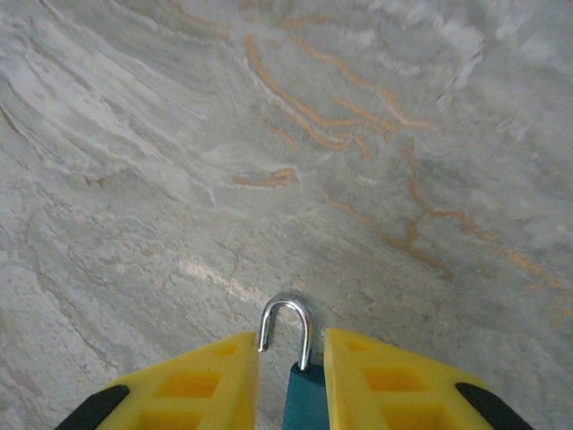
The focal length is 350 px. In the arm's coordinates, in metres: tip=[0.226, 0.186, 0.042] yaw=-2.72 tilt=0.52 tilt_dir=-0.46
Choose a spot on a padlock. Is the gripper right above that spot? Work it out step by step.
Padlock: pixel (304, 399)
Where the gripper would land: (321, 312)
Error right in the picture ≈ -0.003 m
Error up in the picture ≈ -0.027 m
Picture right, in the arm's axes = (cos(yaw), sin(yaw)) = (cos(-2.72), sin(-2.72)) = (-0.912, -0.409)
Picture up, in the arm's axes = (-sin(yaw), cos(yaw)) = (0.409, -0.912)
Move = error right * picture right + error up * picture up = -0.003 * (-0.912, -0.409) + (-0.027) * (0.409, -0.912) = (-0.008, 0.026) m
Target = tip + move = (0.226, 0.186) + (-0.008, 0.026) = (0.218, 0.212) m
Distance to move = sqrt((-0.008)^2 + 0.026^2) = 0.027 m
Lined up (within 0.02 m)? 0.027 >= 0.02, so no
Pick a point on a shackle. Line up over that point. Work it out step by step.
Shackle: pixel (307, 332)
Where the gripper would land: (321, 312)
Error right in the picture ≈ -0.004 m
Error up in the picture ≈ -0.007 m
Picture right, in the arm's axes = (cos(yaw), sin(yaw)) = (cos(-2.72), sin(-2.72)) = (-0.912, -0.409)
Picture up, in the arm's axes = (-sin(yaw), cos(yaw)) = (0.409, -0.912)
Move = error right * picture right + error up * picture up = -0.004 * (-0.912, -0.409) + (-0.007) * (0.409, -0.912) = (0.001, 0.008) m
Target = tip + move = (0.226, 0.186) + (0.001, 0.008) = (0.227, 0.194) m
Distance to move = sqrt(0.001^2 + 0.008^2) = 0.008 m
Lined up already (within 0.02 m)? 0.008 < 0.02, so yes
